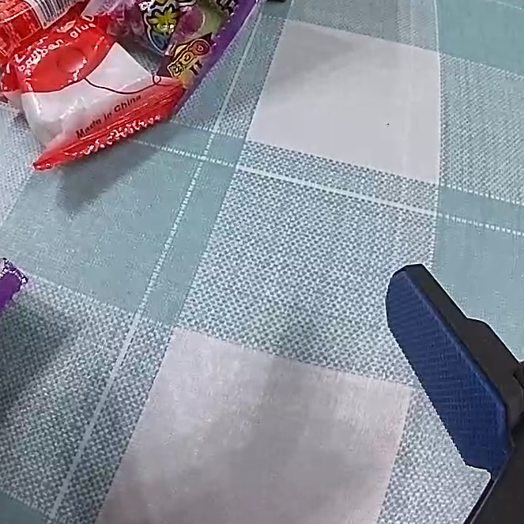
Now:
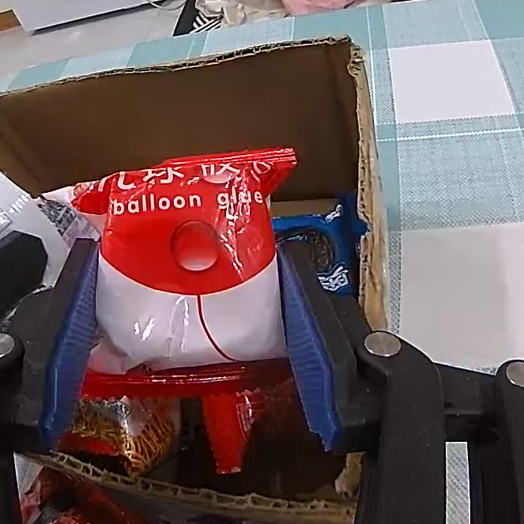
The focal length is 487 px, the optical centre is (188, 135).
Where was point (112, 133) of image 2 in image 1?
out of view
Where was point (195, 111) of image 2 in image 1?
out of view
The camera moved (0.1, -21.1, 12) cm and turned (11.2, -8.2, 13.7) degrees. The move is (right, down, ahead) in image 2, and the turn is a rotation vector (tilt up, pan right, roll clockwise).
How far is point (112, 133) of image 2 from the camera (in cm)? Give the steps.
In image 1: out of view, so can't triangulate
Depth ≈ 27.7 cm
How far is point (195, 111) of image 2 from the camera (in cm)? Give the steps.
In image 1: out of view, so can't triangulate
Depth ≈ 24.8 cm
